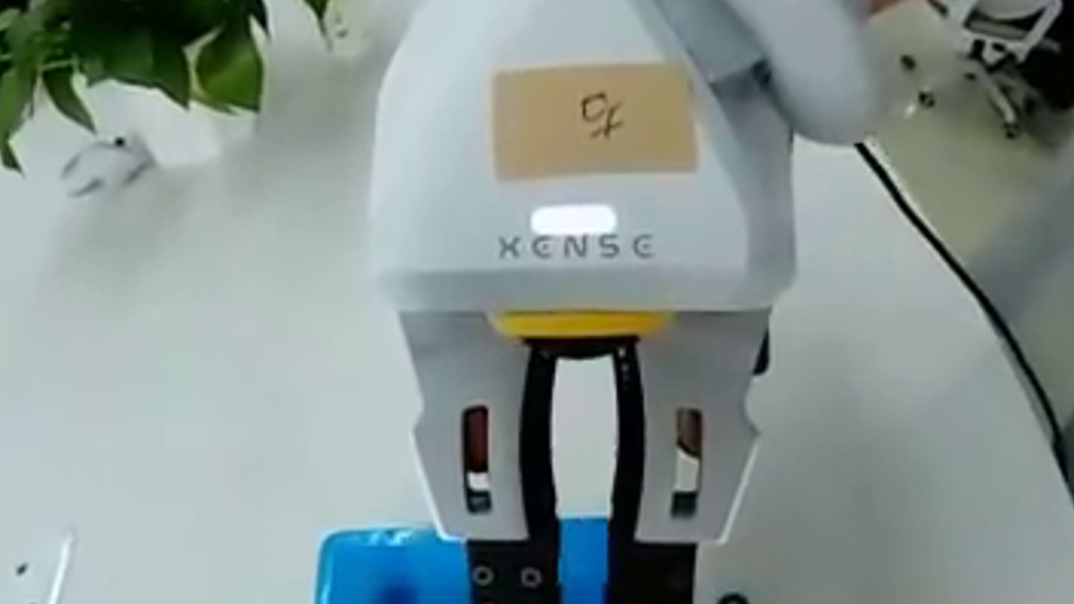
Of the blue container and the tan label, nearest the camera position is the tan label.
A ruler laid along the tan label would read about 2.6 cm.
